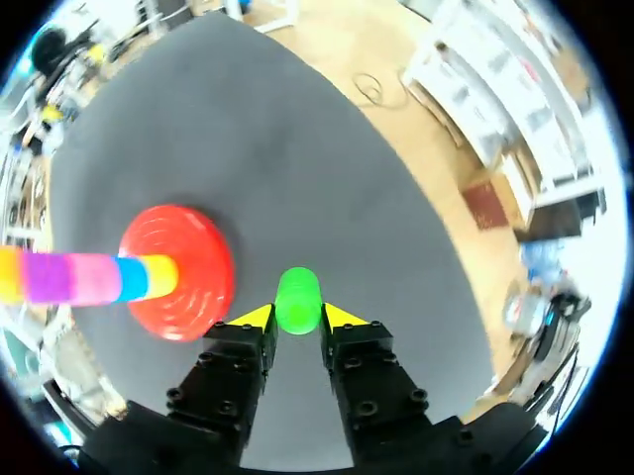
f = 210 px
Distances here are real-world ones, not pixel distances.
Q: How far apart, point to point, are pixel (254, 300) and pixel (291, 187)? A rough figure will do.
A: I'd say 14cm.
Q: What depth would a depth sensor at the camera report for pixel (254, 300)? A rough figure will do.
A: 23cm from the camera.
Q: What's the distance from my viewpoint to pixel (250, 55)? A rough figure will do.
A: Around 25cm.
